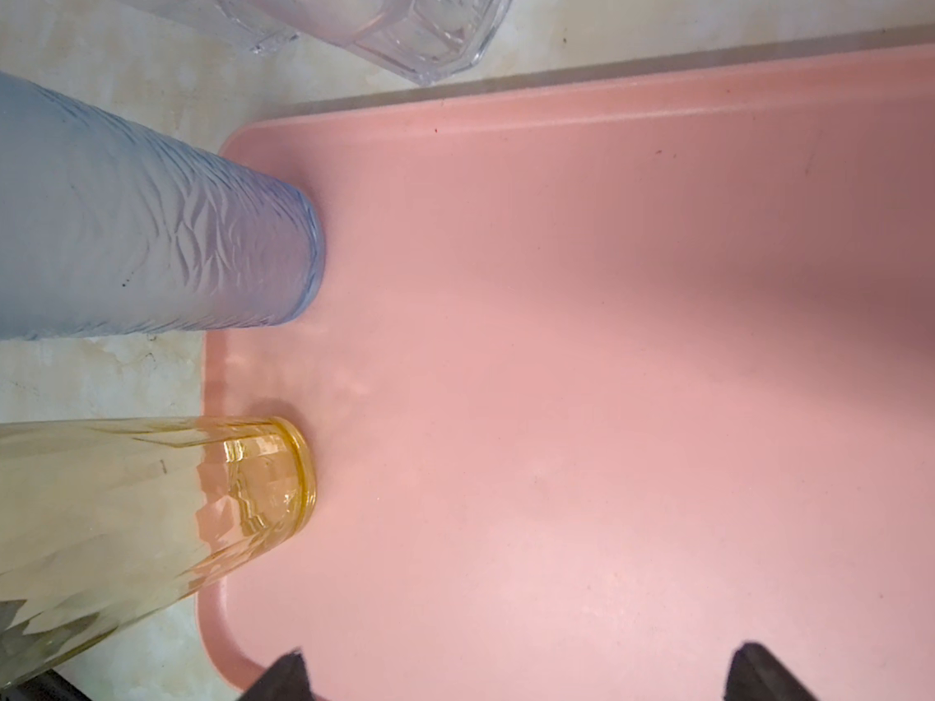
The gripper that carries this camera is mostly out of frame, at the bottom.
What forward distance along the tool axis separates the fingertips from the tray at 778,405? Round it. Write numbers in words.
nine centimetres

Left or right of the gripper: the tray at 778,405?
right

